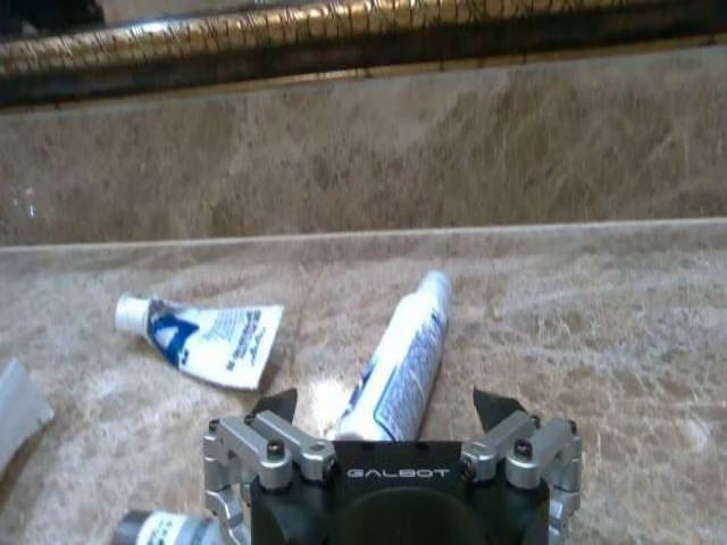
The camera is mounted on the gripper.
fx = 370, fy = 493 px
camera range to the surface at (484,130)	36.7 cm
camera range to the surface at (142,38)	35.8 cm
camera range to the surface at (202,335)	29.3 cm
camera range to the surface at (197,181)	42.2 cm
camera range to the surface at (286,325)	31.7 cm
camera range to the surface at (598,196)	37.8 cm
